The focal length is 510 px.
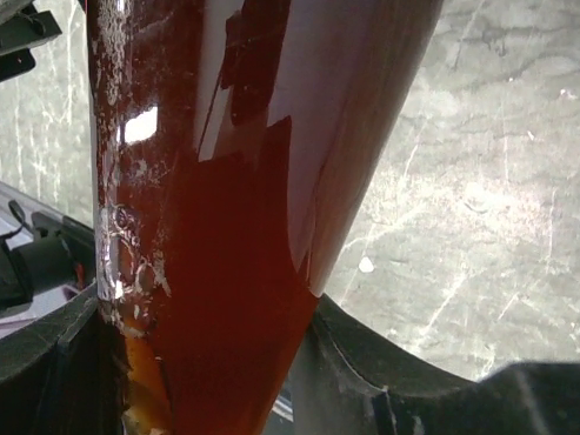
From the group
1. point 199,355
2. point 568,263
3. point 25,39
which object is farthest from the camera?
point 568,263

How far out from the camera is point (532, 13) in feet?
0.705

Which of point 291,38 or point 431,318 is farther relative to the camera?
point 431,318

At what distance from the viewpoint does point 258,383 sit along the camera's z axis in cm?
10.3

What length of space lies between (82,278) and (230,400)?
1.732 ft

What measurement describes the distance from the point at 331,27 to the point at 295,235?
1.37 inches

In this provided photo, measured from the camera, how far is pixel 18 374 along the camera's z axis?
64 mm

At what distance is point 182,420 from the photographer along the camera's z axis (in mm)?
102

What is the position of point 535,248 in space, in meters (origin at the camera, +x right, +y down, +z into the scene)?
(0.109, 0.014, 0.242)

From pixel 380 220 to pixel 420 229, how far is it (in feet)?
0.078

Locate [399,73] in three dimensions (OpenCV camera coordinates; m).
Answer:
(0.017, -0.023, 0.085)

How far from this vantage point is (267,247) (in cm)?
8.8

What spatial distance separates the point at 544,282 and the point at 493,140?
0.224 feet

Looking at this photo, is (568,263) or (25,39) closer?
(25,39)

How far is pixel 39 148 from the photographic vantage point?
0.594 metres

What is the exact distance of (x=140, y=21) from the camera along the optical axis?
0.239 ft

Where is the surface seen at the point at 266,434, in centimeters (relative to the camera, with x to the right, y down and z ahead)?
(-2.1, 18.0, 42.7)

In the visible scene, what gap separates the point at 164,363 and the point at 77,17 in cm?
44.4

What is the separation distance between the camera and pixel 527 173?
235 millimetres

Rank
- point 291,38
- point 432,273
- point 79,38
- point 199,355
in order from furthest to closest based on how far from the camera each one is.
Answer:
1. point 79,38
2. point 432,273
3. point 199,355
4. point 291,38

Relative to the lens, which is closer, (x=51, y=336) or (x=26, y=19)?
(x=51, y=336)

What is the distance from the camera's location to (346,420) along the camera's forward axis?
0.214 ft

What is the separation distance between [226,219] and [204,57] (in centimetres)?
2.6
